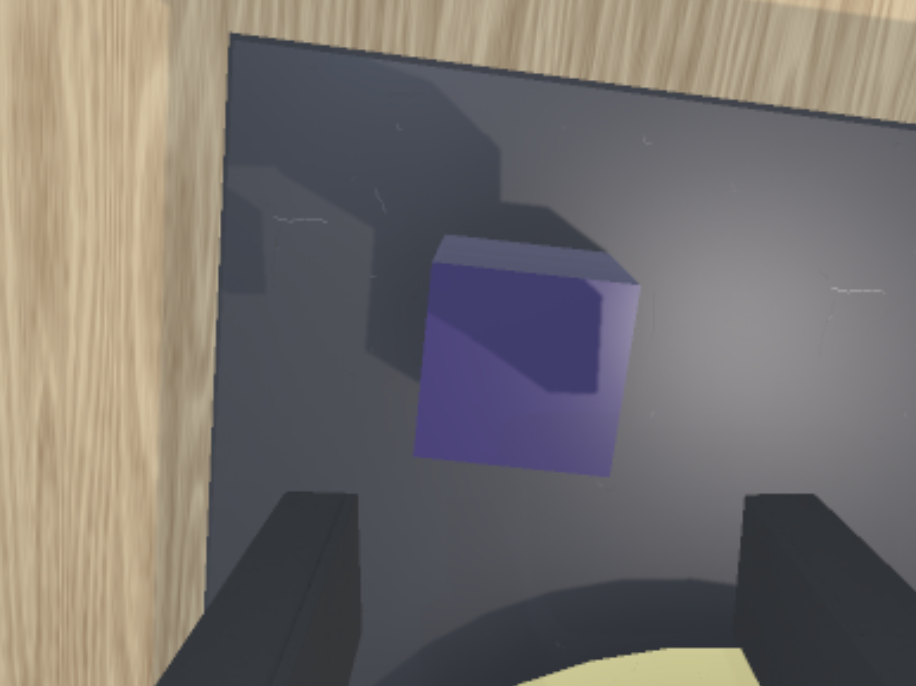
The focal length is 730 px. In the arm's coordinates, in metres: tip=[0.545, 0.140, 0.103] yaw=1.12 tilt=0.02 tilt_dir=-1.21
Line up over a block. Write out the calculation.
Block: pixel (525, 357)
Going straight down, the gripper lands at: (529, 411)
Error right in the picture ≈ -0.002 m
Error up in the picture ≈ 0.013 m
Picture right, in the arm's axes = (cos(yaw), sin(yaw)) = (cos(1.12), sin(1.12)) = (0.436, 0.900)
Picture up, in the arm's axes = (-sin(yaw), cos(yaw)) = (-0.900, 0.436)
Move = error right × picture right + error up × picture up = -0.002 × (0.436, 0.900) + 0.013 × (-0.900, 0.436) = (-0.013, 0.004) m
Target = tip + move = (0.545, 0.140) + (-0.013, 0.004) = (0.532, 0.144) m
Distance to move = √((-0.013)² + 0.004²) = 0.014 m
Lined up before moving (within 0.02 m)? 0.014 < 0.02, so yes
